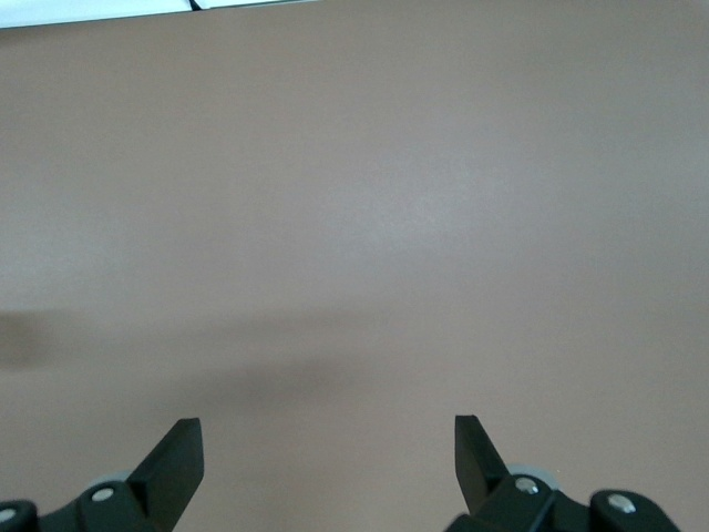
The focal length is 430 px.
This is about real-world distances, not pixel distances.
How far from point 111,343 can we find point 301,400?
0.928 ft

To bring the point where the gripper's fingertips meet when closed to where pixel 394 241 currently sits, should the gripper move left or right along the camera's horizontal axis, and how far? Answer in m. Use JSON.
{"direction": "right", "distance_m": 0.064}

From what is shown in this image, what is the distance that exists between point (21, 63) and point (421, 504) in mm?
840

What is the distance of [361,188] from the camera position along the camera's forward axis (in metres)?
0.601

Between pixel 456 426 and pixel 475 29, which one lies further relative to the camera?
pixel 475 29

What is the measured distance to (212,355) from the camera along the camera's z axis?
1.987ft

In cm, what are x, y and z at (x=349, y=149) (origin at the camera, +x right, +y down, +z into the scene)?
(-1.0, -16.6, 60.0)

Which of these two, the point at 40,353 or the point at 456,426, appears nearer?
the point at 456,426

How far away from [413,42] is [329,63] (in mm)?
122

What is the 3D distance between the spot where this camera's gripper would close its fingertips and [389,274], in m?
0.447

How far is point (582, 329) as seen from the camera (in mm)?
609

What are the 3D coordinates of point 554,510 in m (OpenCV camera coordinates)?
(0.046, 0.056, 0.098)

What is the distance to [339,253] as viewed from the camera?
0.603 meters

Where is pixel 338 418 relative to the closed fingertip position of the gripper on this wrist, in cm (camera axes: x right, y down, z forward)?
(-1.6, 15.5, 44.6)

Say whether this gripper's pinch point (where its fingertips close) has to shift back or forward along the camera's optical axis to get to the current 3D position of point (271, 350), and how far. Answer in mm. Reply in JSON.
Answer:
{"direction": "forward", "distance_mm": 442}

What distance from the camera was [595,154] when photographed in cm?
60.2

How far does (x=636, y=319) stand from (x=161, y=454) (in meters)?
0.668

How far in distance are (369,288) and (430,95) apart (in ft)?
0.930

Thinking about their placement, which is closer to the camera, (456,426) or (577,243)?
(456,426)

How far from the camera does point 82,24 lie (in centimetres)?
59.2

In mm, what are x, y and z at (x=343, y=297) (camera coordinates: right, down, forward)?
(-18, 42, 605)

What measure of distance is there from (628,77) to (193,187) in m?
0.633

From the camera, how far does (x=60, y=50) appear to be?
0.593m

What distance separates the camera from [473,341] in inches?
23.94

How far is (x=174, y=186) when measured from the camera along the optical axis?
0.599 metres
